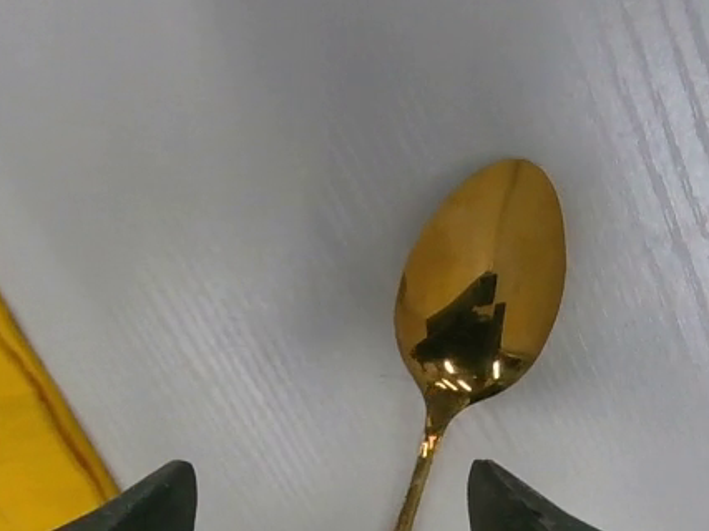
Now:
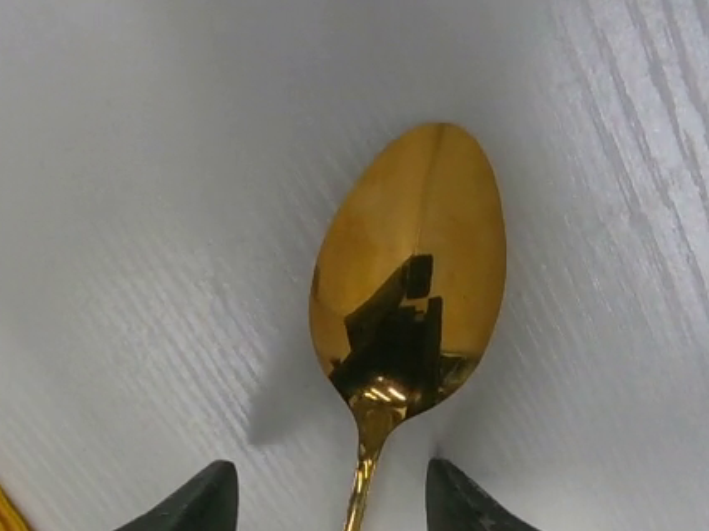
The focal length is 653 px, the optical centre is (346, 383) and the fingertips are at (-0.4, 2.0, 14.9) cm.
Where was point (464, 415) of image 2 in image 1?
[518, 403]
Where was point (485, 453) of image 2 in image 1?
[535, 438]
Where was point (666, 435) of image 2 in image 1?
[693, 432]
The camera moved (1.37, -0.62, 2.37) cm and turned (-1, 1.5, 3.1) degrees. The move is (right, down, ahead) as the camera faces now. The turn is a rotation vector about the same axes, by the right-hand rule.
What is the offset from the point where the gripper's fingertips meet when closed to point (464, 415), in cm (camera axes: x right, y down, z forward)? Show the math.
Same point in image 1: (518, 403)
Lens distortion: small
Without the rotation = (518, 403) rotated by (1, -1.5, -3.1) degrees = (500, 383)
Parallax in x = 500 - 464 = 36 px
Pixels from centre = 500 - 346 = 154 px
Depth = (focal length · move right - pixels from centre · move ahead) / parallax = (653 · 1.37 - 154 · 2.37) / 36 = (894.61 - 364.98) / 36 = 529.63 / 36 = 14.7 cm
Right of the camera = (x - centre x) · depth / focal length = (464 - 346) · 14.7 / 653 = 2.7 cm
Down from the camera = (y - centre y) · depth / focal length = (415 - 383) · 14.7 / 653 = 0.7 cm
Offset = (right, down, depth) - fingertips = (2.7, 0.7, 14.7) - (-0.4, 2.0, 14.9) = (3.1, -1.3, -0.2) cm
Would the fingertips close on that exact spot? maybe
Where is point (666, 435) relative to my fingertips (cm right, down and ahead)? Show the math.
Same point in image 1: (693, 432)
Lens distortion: small
Without the rotation = (693, 432) rotated by (1, -1.5, -3.1) degrees = (673, 402)
Parallax in y = 402 - 435 = -33 px
Pixels from centre = 402 - 383 = 19 px
Depth = (focal length · move down - pixels from centre · move ahead) / parallax = (653 · (-0.62) - 19 · 2.37) / (-33) = (-404.86 - 45.03) / (-33) = -449.89 / (-33) = 13.6 cm
Right of the camera = (x - centre x) · depth / focal length = (666 - 346) · 13.6 / 653 = 6.7 cm
Down from the camera = (y - centre y) · depth / focal length = (435 - 383) · 13.6 / 653 = 1.1 cm
Offset = (right, down, depth) - fingertips = (6.7, 1.1, 13.6) - (-0.4, 2.0, 14.9) = (7.1, -0.9, -1.3) cm
Would the fingertips close on that exact spot? no
